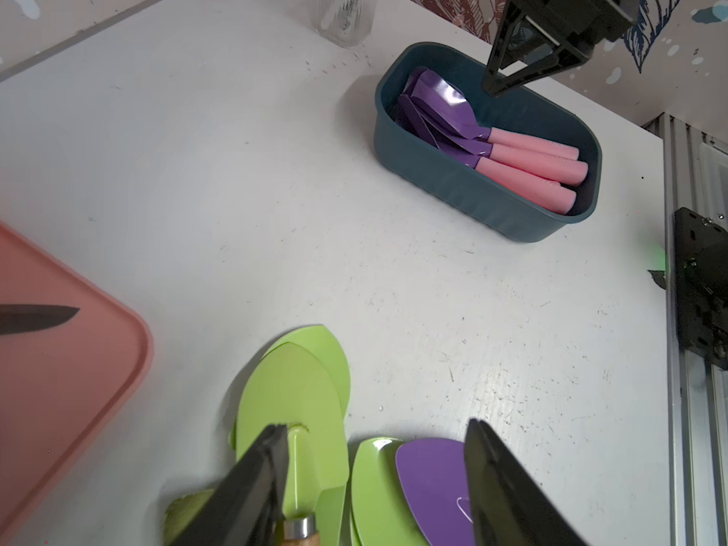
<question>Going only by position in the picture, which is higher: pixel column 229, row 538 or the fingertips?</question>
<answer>The fingertips.</answer>
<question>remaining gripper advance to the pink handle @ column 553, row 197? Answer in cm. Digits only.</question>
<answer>25.9</answer>
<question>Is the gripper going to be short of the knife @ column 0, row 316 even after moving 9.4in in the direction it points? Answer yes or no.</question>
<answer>No.</answer>
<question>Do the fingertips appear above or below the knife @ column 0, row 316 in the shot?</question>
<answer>Below.</answer>
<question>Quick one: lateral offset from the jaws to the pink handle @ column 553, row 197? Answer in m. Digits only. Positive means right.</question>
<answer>+0.180</answer>
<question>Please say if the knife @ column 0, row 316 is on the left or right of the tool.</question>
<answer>left</answer>
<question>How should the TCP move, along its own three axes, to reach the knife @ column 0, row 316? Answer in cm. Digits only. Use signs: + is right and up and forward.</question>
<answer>(-26.0, -5.2, +11.9)</answer>
